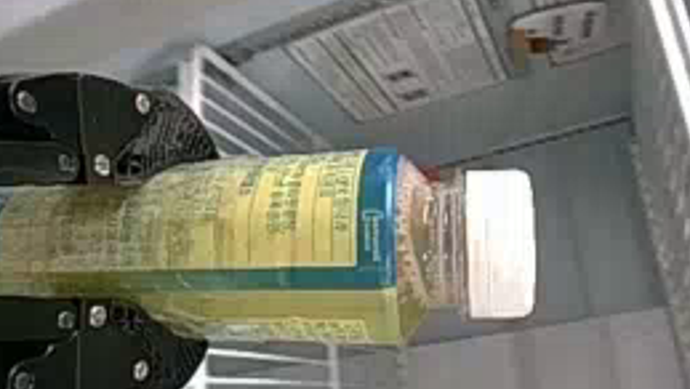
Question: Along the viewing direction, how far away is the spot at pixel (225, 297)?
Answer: 14.9cm

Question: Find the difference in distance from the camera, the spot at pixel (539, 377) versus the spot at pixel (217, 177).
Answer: 39.0cm

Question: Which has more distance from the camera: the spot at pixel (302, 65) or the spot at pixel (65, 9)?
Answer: The spot at pixel (302, 65)

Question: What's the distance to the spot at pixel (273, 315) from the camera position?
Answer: 14.9cm

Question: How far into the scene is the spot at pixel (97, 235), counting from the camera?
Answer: 15.9cm

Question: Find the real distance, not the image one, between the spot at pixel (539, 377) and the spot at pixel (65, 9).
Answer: 49.9cm

